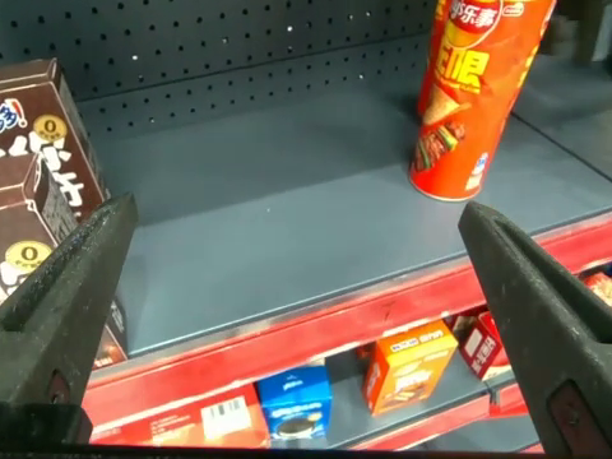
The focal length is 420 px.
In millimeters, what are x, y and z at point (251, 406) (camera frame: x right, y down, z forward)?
(-71, 232, 539)

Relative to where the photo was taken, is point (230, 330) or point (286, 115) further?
point (286, 115)

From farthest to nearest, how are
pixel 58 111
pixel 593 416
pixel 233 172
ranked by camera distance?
pixel 233 172 > pixel 58 111 > pixel 593 416

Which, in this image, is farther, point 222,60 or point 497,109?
point 222,60

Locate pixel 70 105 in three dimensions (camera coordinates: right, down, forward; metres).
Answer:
(-0.181, -0.096, 0.304)

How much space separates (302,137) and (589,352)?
433 millimetres

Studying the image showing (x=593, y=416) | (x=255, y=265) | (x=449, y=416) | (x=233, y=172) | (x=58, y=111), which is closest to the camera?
(x=593, y=416)

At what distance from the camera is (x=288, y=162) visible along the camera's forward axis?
45.2 centimetres

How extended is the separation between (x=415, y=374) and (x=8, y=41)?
2.099 feet

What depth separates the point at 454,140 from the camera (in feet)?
1.218

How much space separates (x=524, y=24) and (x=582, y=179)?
20.5 centimetres

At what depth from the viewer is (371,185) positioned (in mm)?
424

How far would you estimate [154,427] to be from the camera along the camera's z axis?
512 millimetres

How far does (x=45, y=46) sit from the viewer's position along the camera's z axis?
402 millimetres

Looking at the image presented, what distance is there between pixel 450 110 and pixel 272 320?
0.743 feet

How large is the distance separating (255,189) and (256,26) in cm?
20.1

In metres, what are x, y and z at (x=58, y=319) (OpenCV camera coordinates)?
(-0.048, 0.017, 0.075)

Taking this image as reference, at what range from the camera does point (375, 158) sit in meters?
0.457

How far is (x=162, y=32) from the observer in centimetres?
43.9

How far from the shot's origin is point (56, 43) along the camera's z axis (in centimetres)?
40.6

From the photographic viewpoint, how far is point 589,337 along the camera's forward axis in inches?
3.23

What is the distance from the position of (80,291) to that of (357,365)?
71.5cm

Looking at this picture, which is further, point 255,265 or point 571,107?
point 571,107
